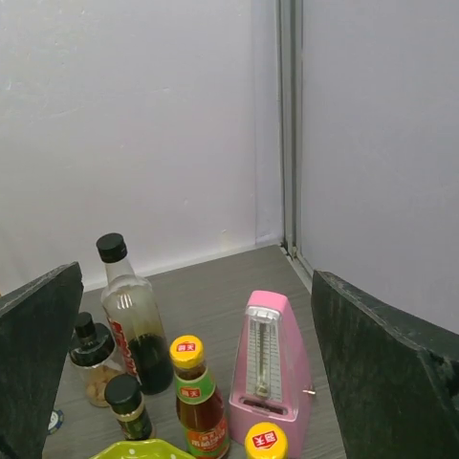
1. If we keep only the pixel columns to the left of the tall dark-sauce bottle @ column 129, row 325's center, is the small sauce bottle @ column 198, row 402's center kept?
No.
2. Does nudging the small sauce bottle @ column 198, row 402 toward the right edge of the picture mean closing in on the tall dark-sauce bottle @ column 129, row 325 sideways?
No.
